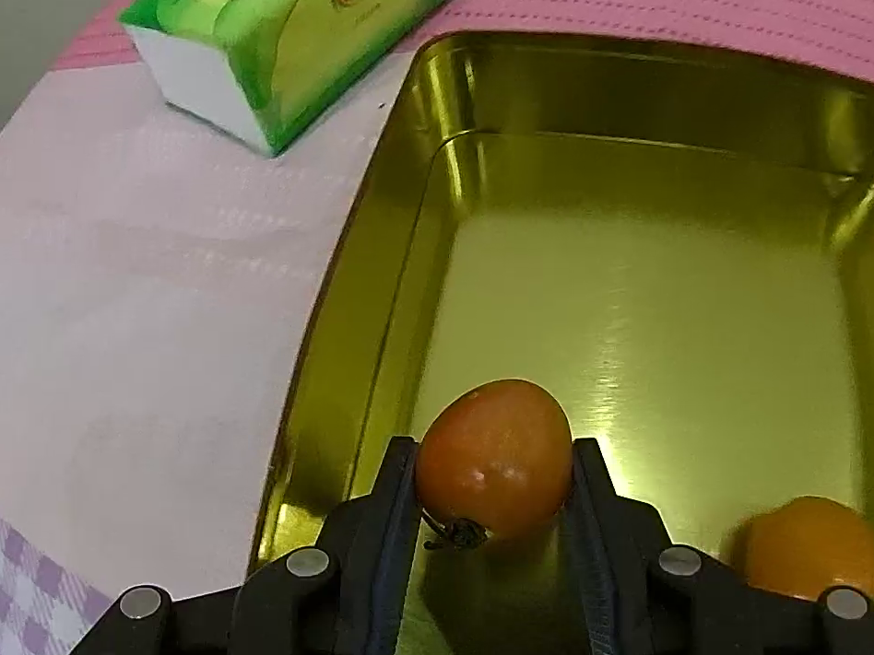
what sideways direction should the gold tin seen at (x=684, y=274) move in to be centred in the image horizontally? left
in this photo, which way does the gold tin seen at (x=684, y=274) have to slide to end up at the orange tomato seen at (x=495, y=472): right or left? left
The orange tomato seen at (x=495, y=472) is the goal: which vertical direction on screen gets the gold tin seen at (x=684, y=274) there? down
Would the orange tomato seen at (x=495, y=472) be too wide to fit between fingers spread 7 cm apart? no
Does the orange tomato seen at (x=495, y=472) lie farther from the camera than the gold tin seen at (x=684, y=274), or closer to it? closer
